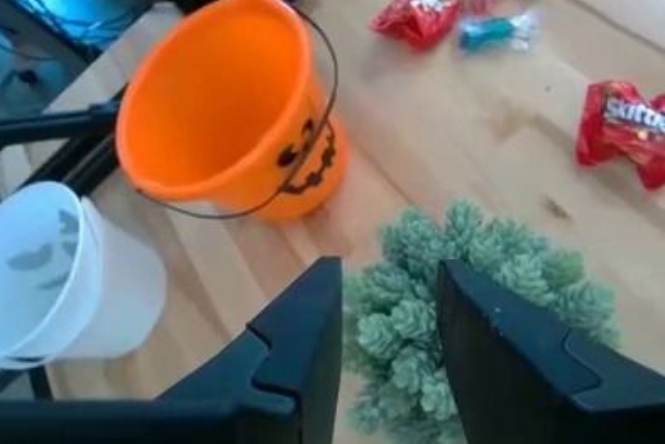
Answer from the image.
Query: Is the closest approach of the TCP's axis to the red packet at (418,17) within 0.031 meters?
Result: no
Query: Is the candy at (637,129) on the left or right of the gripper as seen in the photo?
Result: right
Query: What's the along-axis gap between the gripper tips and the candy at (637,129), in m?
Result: 0.259 meters
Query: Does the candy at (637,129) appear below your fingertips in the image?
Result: no
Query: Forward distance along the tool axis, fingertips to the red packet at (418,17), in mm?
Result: 409 millimeters
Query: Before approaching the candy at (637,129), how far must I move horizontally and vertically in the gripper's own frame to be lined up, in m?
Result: right 0.178 meters, down 0.031 meters
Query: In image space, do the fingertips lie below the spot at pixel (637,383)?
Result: no
